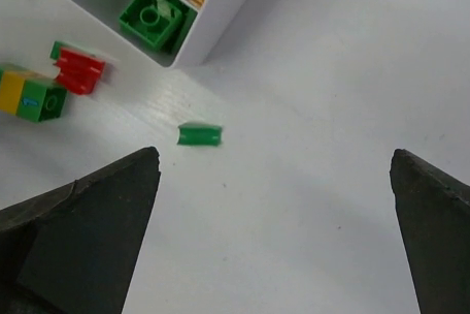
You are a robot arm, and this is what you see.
Question: In a 1x2 grid whose cells are indexed by increasing x, which cell contains the green brick near [44, 96], column 1 or column 0?
Answer: column 0

Question: After a vertical cut through the gripper's center, which piece, right or left, should I keep to hold on to the red lego near [80, 70]?
Answer: left

